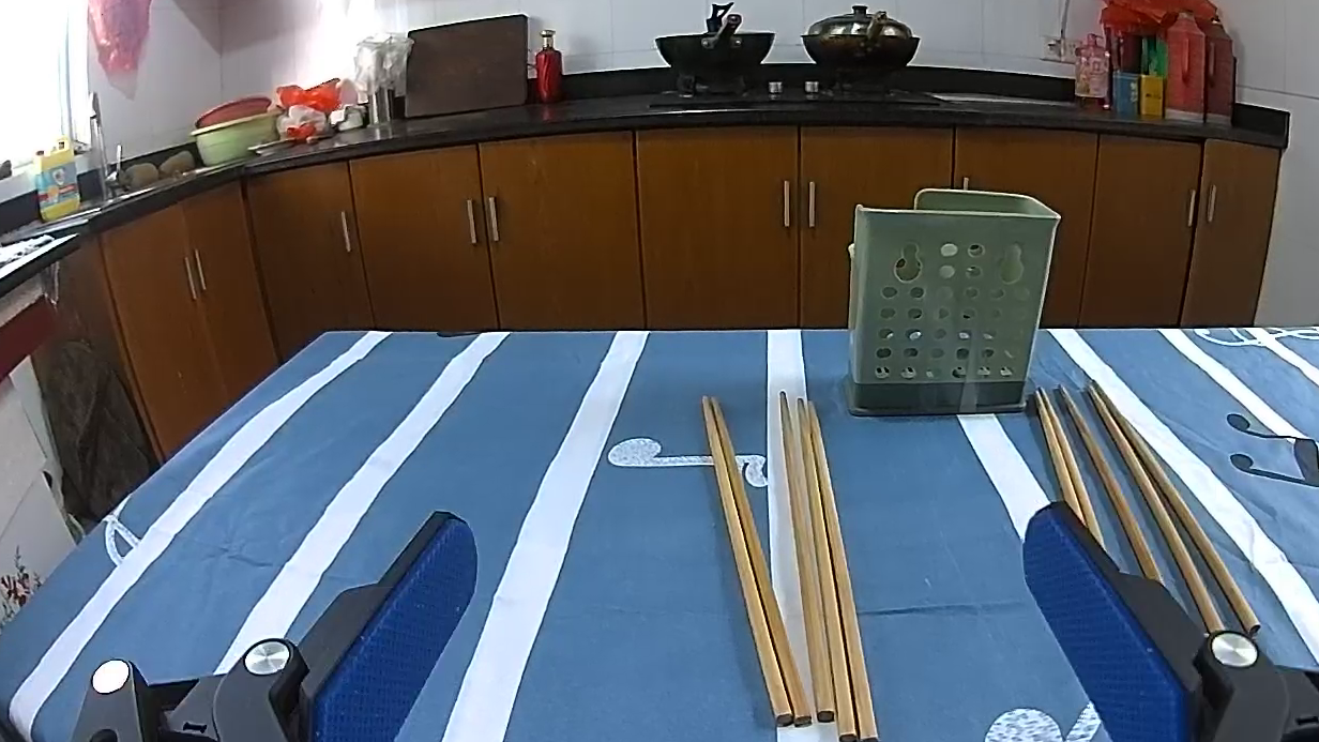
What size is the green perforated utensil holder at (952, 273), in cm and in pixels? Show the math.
Physical size ≈ 15.8 cm
Edges: (950, 412), (956, 190)
Size in pixels = √((956 - 950)² + (412 - 190)²) = 222 px
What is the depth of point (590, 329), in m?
1.647
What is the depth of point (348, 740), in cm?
6.1
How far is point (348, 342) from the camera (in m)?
0.568
